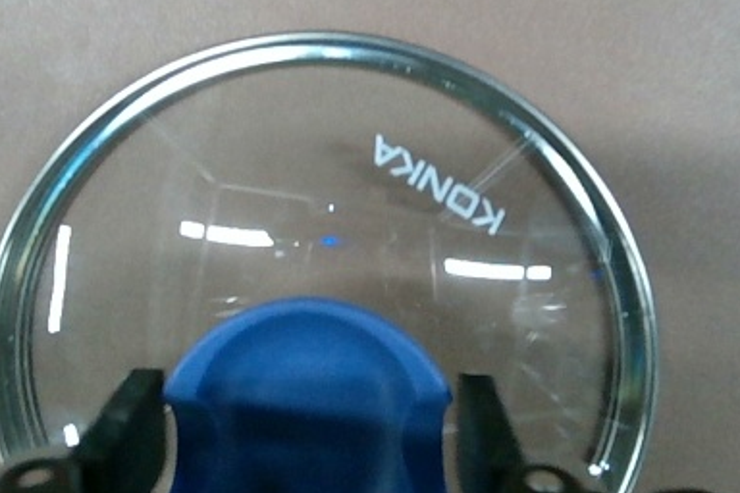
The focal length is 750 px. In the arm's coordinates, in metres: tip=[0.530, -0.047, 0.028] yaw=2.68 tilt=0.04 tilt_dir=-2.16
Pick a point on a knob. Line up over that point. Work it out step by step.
Knob: pixel (307, 467)
Going straight down, the gripper lands at: (309, 436)
Error right in the image ≈ 0.001 m
Error up in the image ≈ 0.000 m
Image right, in the arm's axes = (cos(yaw), sin(yaw)) = (cos(2.68), sin(2.68)) = (-0.895, 0.445)
Image up, in the arm's axes = (-sin(yaw), cos(yaw)) = (-0.445, -0.895)
Move = error right · image right + error up · image up = 0.001 · (-0.895, 0.445) + 0.000 · (-0.445, -0.895) = (-0.001, 0.000) m
New position = tip + move = (0.530, -0.047) + (-0.001, 0.000) = (0.529, -0.047) m
Distance to move = √((-0.001)² + 0.000²) = 0.001 m
Lined up already (within 0.02 m)? 0.001 < 0.02, so yes
